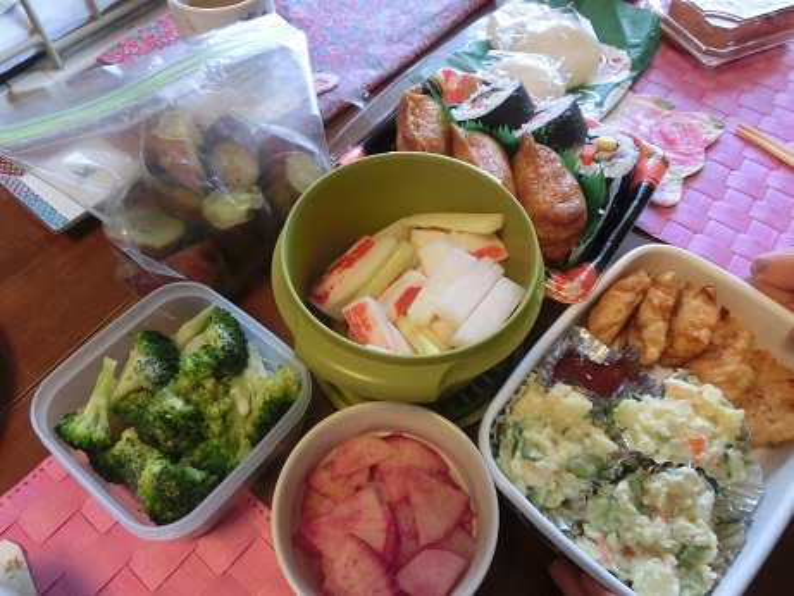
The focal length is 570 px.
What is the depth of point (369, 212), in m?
0.316
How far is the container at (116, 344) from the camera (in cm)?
34.4
